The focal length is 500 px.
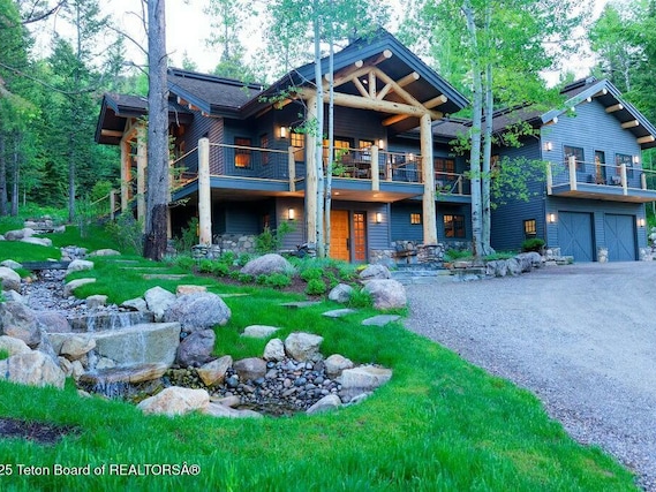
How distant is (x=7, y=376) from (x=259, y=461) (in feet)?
10.5

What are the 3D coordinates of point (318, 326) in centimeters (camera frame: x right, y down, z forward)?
(-14, 124, 770)

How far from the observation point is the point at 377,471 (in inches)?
109

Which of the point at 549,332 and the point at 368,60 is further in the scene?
the point at 368,60

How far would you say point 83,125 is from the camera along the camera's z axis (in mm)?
22775

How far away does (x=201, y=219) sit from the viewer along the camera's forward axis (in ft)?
48.1

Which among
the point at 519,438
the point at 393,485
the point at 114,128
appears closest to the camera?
the point at 393,485

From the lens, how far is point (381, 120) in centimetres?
2001

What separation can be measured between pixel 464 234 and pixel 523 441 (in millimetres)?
20384

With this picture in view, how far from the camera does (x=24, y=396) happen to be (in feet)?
12.9

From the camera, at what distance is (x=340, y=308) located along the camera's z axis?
8.85 metres

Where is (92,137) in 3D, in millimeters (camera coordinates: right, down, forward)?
(-11168, -5150, 23918)

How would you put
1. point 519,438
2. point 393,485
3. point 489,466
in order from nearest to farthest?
point 393,485 < point 489,466 < point 519,438

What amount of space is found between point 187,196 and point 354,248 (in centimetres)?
647

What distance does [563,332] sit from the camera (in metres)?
7.54

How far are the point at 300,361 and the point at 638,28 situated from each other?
368 inches

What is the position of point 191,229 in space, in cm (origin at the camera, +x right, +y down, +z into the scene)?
(-442, -53, 1631)

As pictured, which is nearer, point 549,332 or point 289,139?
point 549,332

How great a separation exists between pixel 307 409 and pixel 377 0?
40.2 feet

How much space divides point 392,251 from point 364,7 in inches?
372

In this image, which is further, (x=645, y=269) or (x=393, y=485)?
(x=645, y=269)

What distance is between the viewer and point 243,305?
8.32 m

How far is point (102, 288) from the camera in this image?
29.6 feet
